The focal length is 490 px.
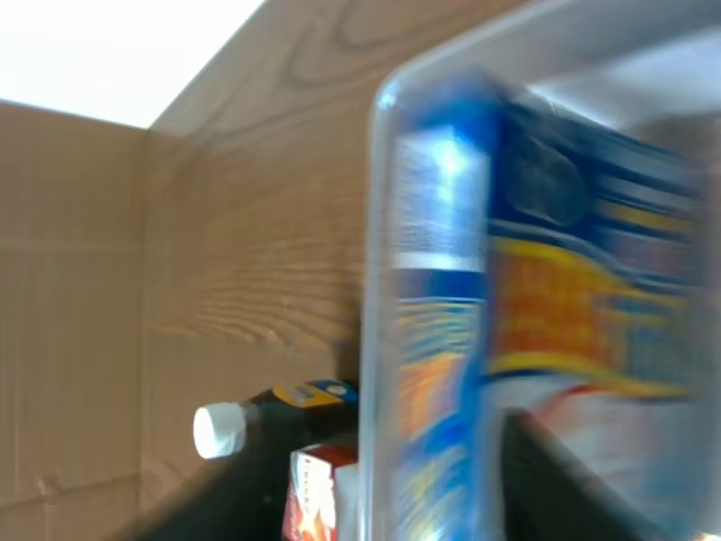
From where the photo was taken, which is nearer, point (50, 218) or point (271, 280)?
point (271, 280)

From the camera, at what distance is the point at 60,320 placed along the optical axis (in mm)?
790

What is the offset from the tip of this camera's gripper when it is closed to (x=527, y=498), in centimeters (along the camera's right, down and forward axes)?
(1.9, 0.0, -2.2)

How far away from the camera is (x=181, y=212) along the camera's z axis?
0.69 meters

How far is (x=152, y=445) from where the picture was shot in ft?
2.56

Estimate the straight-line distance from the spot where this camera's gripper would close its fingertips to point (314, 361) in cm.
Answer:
31.3

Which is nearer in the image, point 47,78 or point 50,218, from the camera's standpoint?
point 47,78

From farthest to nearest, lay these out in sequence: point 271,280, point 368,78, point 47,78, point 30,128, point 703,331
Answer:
point 30,128 → point 47,78 → point 271,280 → point 368,78 → point 703,331

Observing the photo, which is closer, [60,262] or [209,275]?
[209,275]

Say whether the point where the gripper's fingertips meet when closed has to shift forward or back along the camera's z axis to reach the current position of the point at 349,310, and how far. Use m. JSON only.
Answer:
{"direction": "forward", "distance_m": 0.270}

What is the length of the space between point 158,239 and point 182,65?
0.27m

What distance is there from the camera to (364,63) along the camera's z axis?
0.36 meters

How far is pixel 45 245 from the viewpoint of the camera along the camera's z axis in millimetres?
783

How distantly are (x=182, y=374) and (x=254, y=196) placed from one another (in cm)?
30.2

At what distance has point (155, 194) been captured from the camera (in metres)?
0.80

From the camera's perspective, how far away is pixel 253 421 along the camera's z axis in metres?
0.29

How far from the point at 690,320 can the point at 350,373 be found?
0.776ft

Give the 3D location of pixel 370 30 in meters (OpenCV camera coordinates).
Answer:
(0.008, -0.174, 0.353)

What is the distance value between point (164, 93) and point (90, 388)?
0.48 meters

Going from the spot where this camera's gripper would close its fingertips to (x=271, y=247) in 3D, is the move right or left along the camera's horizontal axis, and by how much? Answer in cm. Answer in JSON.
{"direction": "left", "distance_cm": 9.0}

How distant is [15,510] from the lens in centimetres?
75.0

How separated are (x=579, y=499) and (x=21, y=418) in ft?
2.93

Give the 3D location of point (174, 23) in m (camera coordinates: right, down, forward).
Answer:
(-0.211, -0.282, 0.568)

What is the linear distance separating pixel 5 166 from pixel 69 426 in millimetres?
406

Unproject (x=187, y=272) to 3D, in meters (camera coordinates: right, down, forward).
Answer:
(-0.229, 0.003, 0.664)

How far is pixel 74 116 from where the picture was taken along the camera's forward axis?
31.82 inches

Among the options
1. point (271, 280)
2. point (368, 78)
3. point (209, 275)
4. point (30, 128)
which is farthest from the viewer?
point (30, 128)
